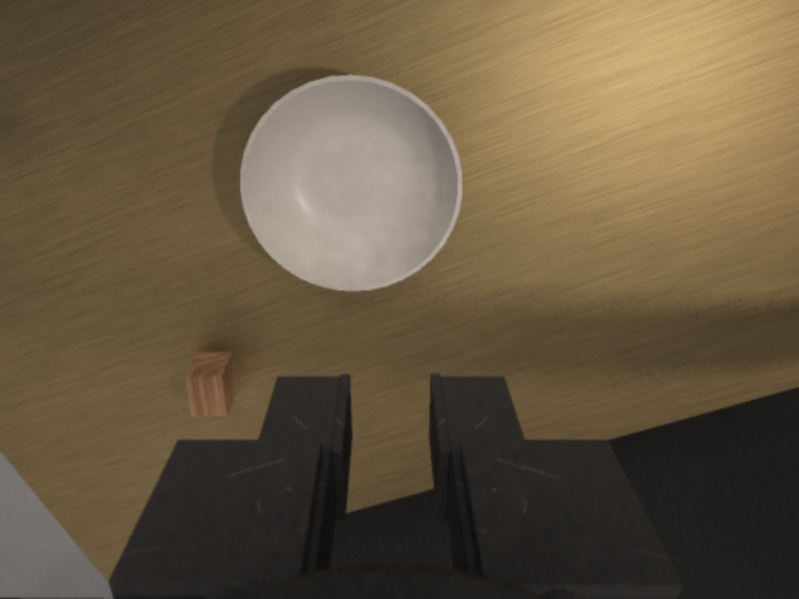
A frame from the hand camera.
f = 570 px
**Question:** Give the distance from the end effector fingertips to the block.
**Answer:** Around 37.0 cm to the block.

**Question:** Which of these is nearer to the robot's fingertips: the surface at <20, 216> or the bowl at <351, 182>?
**Answer:** The bowl, it's closer.

**Question:** what in-plane offset gets the end effector aligned with the surface at <667, 114> in the wrist cam view
**Answer:** Adjust 19.7 cm right and 0.8 cm up.

